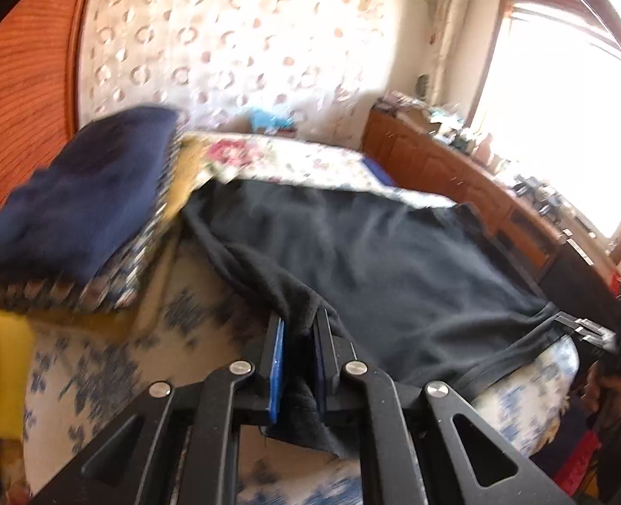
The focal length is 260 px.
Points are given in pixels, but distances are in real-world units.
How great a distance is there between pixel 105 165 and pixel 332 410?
0.230 metres

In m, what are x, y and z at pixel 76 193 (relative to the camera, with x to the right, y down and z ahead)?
(-0.166, -0.042, 0.128)

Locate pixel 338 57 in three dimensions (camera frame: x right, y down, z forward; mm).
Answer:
(232, -1507, 1630)

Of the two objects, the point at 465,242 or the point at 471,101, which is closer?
the point at 465,242

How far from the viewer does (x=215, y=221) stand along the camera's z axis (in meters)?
0.259

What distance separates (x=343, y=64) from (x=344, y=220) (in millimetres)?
1983

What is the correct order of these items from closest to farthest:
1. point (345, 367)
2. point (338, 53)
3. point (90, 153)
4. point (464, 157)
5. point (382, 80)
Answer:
point (345, 367), point (90, 153), point (464, 157), point (338, 53), point (382, 80)

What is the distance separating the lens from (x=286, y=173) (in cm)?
104.6

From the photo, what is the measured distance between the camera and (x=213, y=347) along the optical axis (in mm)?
173

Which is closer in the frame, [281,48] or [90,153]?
[90,153]

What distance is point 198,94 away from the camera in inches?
60.69

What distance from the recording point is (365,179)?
1.224 meters

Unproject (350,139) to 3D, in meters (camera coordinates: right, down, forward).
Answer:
(0.365, -1.001, 2.176)

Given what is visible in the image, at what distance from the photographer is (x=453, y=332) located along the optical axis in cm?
22.3

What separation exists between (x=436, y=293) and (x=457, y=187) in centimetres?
141.6

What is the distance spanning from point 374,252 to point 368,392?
0.245 meters

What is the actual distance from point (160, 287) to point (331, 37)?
6.983 ft

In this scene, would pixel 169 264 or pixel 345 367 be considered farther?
pixel 169 264

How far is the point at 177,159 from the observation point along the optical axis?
27.8cm

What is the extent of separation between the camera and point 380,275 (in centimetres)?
27.2

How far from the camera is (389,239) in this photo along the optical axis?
1.090 ft

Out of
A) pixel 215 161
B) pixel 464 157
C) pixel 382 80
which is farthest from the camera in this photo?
pixel 382 80

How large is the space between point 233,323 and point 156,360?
0.067 metres
